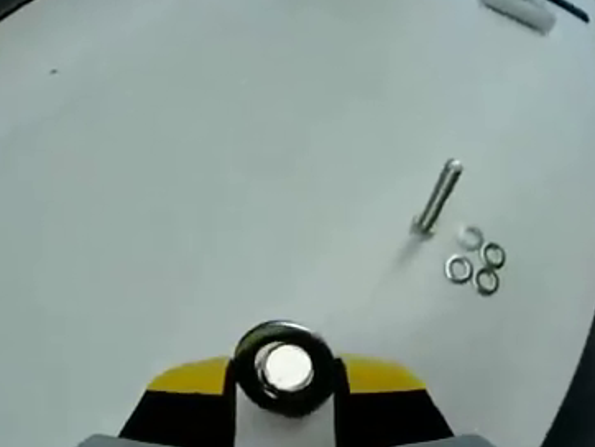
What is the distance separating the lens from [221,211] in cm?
22.4

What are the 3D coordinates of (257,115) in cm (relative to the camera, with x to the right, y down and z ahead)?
(-3.2, -8.8, 27.3)

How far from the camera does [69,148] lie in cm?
26.1

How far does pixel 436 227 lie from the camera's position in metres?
0.217

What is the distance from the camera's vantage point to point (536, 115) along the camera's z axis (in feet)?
0.929

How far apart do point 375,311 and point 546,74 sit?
1.278 feet

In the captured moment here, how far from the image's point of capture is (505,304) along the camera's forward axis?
0.613 ft

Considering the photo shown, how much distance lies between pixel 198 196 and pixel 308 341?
146 millimetres

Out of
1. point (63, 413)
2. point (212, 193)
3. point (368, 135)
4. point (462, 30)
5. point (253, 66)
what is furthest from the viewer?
point (462, 30)

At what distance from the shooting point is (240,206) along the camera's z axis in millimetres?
227

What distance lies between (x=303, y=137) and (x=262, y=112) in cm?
4.5

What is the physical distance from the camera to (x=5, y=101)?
31.7 centimetres

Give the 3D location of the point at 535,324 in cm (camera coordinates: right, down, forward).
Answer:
(15.2, 6.6, 17.8)

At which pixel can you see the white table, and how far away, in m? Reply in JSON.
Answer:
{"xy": [143, 133], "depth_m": 0.266}

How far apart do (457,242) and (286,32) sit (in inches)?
11.51

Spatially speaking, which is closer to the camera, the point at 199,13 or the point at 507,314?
the point at 507,314

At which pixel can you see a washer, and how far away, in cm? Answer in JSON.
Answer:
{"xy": [283, 368], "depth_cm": 11.3}

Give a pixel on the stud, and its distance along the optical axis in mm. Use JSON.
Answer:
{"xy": [439, 198], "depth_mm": 184}

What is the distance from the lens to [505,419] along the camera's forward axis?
0.150 meters

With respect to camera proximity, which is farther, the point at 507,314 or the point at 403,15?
the point at 403,15
